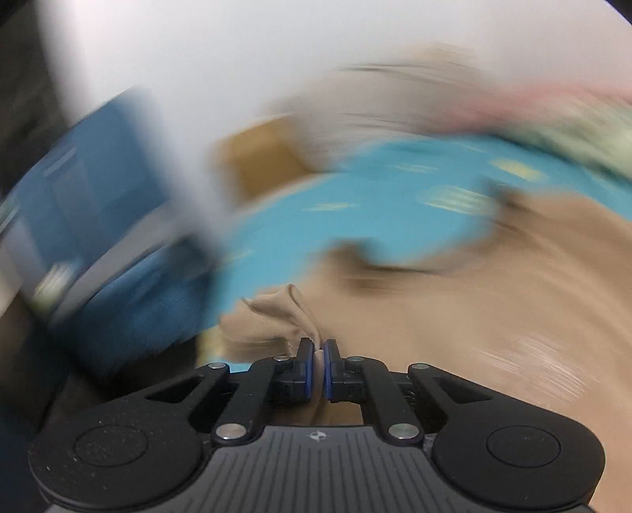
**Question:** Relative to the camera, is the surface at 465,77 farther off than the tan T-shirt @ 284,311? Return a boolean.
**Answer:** true

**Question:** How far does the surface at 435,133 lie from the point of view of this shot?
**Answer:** It's 67.5cm away.

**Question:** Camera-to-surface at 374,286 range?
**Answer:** 26.7cm, roughly.

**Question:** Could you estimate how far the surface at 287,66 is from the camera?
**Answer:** 74.7cm.

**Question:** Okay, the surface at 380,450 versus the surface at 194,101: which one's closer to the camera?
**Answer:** The nearer one is the surface at 380,450.

